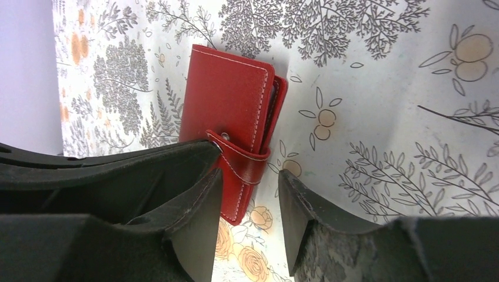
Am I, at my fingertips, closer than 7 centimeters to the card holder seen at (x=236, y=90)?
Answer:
yes
